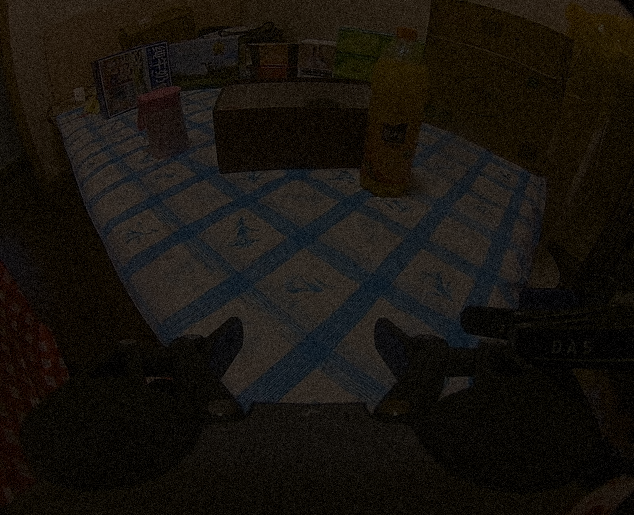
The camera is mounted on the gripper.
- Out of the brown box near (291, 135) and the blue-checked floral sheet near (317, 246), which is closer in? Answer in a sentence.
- From the camera's viewpoint, the closer of the brown box near (291, 135) and the blue-checked floral sheet near (317, 246) is the blue-checked floral sheet.
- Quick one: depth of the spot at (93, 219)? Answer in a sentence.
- From the lens, the spot at (93, 219) is about 41.2 cm away.
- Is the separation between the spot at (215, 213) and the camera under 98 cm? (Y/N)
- Y.
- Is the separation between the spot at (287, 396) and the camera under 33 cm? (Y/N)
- Y.
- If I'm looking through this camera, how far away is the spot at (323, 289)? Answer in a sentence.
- As far as I can tell, the spot at (323, 289) is 33.1 cm from the camera.
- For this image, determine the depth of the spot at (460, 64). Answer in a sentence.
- The distance between the lens and the spot at (460, 64) is 59.1 cm.
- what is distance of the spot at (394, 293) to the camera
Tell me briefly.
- The spot at (394, 293) sits 33.2 cm from the camera.
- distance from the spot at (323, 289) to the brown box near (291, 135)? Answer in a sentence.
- The spot at (323, 289) and the brown box near (291, 135) sit about 27.5 cm from each other.
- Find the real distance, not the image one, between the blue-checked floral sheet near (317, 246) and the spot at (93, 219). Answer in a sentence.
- Measured point to point, the blue-checked floral sheet near (317, 246) and the spot at (93, 219) are 39.0 cm apart.
